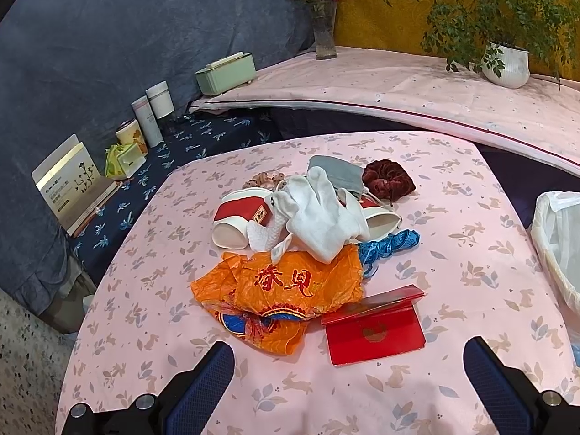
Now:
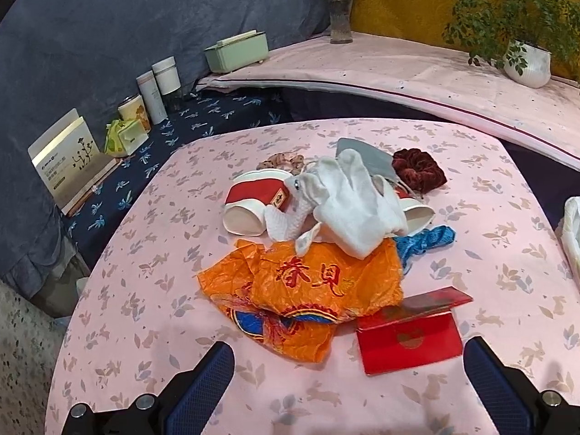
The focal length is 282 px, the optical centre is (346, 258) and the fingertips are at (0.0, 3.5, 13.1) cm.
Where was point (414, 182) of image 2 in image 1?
[383, 191]
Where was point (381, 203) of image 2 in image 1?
[342, 213]
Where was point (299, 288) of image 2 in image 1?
[273, 290]
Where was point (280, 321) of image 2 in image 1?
[260, 321]
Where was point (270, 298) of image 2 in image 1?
[250, 300]
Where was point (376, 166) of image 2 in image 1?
[345, 179]
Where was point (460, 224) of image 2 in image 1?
[427, 227]
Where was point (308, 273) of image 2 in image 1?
[281, 277]
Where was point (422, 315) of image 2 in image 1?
[381, 311]
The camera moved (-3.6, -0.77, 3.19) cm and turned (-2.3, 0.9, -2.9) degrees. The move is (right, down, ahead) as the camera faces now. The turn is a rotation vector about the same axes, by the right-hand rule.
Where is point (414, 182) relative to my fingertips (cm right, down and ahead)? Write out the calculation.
Match in image 1: (383, 191)
Lens distortion: too large to triangulate
Depth by eye ≈ 33.2 cm
Right of the camera ≈ 8.4 cm
Down from the camera ≈ -9.4 cm
From the fingertips = (right, down, depth) - fingertips = (8.4, -9.4, 33.2) - (0.0, 3.5, 13.1) = (8.4, -12.9, 20.1) cm
Is that point where the fingertips would close? no
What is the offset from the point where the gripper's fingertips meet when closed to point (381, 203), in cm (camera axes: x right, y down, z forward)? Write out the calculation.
Match in image 1: (342, 213)
Lens distortion: small
Without the rotation = (342, 213) rotated by (2.3, -0.9, 2.9) degrees = (340, 201)
Shift in x = 340 - 381 = -41 px
Pixels from centre = 340 - 346 = -6 px
Depth = (focal length × move right - pixels from centre × move ahead) / shift = (282 × (-3.6) - (-6) × 3.19) / (-41) = (-1015.2 - (-19.14)) / (-41) = -996.06 / (-41) = 24.3 cm
Right of the camera = (x - centre x) × depth / focal length = (381 - 346) × 24.3 / 282 = 3.0 cm
Down from the camera = (y - centre y) × depth / focal length = (203 - 258) × 24.3 / 282 = -4.7 cm
From the fingertips = (right, down, depth) - fingertips = (3.0, -4.7, 24.3) - (0.0, 3.5, 13.1) = (3.0, -8.2, 11.2) cm
Is that point where the fingertips would close? no
